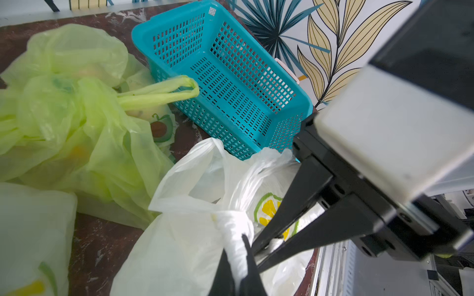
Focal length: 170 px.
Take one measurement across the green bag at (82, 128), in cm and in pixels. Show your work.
True size: about 17.9 cm
Edges: (61, 190), (115, 38)
Apparent size = sqrt((115 - 61)^2 + (190 - 38)^2) = 161 px
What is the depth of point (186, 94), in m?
0.232
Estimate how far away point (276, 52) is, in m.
0.677
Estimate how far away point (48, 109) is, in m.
0.144
